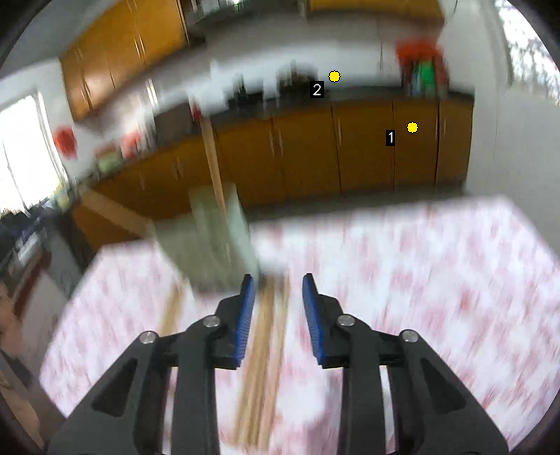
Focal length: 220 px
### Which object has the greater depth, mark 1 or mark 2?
mark 2

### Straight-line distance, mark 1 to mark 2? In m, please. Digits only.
0.799

